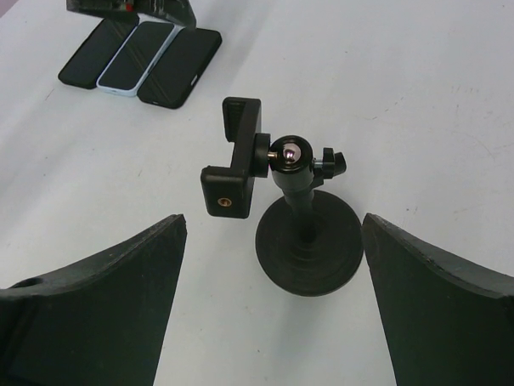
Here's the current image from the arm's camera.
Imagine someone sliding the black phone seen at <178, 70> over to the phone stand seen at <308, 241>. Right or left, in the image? Right
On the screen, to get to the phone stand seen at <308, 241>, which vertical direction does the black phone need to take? Down
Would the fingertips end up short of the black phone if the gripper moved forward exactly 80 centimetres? Nope
